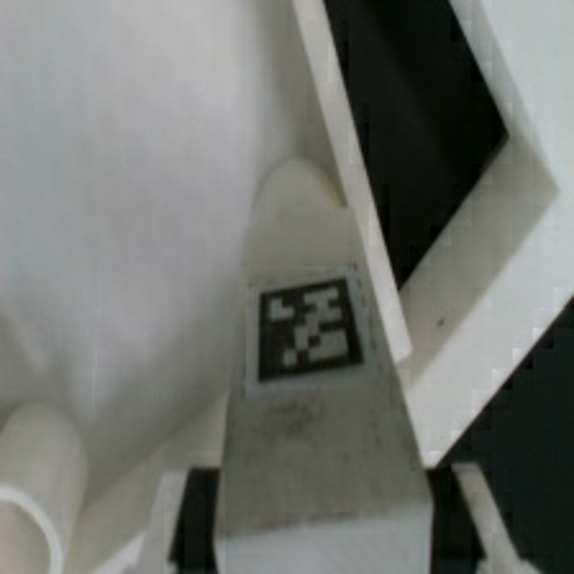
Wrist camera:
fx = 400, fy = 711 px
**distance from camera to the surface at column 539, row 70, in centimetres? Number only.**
10.5

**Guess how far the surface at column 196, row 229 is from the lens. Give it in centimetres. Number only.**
12.9

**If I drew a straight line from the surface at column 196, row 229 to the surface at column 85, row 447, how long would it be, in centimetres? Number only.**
6.7

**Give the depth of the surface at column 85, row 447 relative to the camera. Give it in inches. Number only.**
5.9

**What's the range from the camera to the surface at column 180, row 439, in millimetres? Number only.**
149

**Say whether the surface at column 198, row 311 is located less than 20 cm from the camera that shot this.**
Yep

